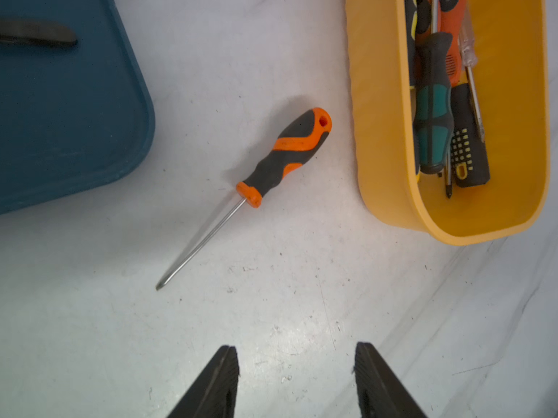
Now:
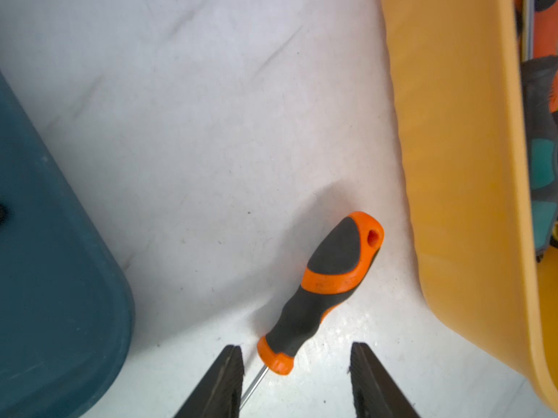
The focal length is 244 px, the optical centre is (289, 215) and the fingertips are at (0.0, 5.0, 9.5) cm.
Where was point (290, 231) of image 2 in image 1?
[267, 119]
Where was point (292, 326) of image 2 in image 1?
[262, 171]
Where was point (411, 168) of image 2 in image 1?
[356, 92]
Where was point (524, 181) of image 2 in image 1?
[405, 69]
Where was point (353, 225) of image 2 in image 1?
[311, 113]
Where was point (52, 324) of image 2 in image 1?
[94, 127]
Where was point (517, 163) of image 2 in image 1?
[402, 58]
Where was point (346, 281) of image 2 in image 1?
[303, 143]
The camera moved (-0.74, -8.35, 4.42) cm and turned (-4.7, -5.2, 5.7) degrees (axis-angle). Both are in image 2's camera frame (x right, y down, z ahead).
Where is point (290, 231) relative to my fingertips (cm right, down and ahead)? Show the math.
Match in image 1: (267, 119)
Lens distortion: small
With the camera's turn undone = (267, 119) rotated by (4.7, 5.2, -5.7) degrees = (278, 97)
Parallax in y = 97 - 231 = -134 px
Pixels from centre = 97 - 215 = -118 px
Depth = (focal length * move down - pixels from centre * move ahead) / parallax = (244 * (-8.35) - (-118) * 4.42) / (-134) = (-2037.4 - (-521.56)) / (-134) = -1515.84 / (-134) = 11.3 cm
Right of the camera = (x - centre x) * depth / focal length = (290 - 289) * 11.3 / 244 = 0.0 cm
Down from the camera = (y - centre y) * depth / focal length = (231 - 215) * 11.3 / 244 = 0.7 cm
Offset = (right, down, depth) - fingertips = (0.0, 0.7, 11.3) - (0.0, 5.0, 9.5) = (0.0, -4.3, 1.8) cm
Between the fingers? no
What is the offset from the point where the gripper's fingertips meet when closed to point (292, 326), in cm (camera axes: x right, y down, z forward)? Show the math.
Match in image 1: (262, 171)
Lens distortion: small
With the camera's turn undone = (262, 171) rotated by (4.7, 5.2, -5.7) degrees = (279, 152)
Parallax in y = 152 - 326 = -174 px
Pixels from centre = 152 - 215 = -63 px
Depth = (focal length * move down - pixels from centre * move ahead) / parallax = (244 * (-8.35) - (-63) * 4.42) / (-174) = (-2037.4 - (-278.46)) / (-174) = -1758.94 / (-174) = 10.1 cm
Right of the camera: about 0.1 cm
Down from the camera: about 4.3 cm
Offset = (right, down, depth) - fingertips = (0.1, 4.3, 10.1) - (0.0, 5.0, 9.5) = (0.1, -0.7, 0.6) cm
Between the fingers? maybe
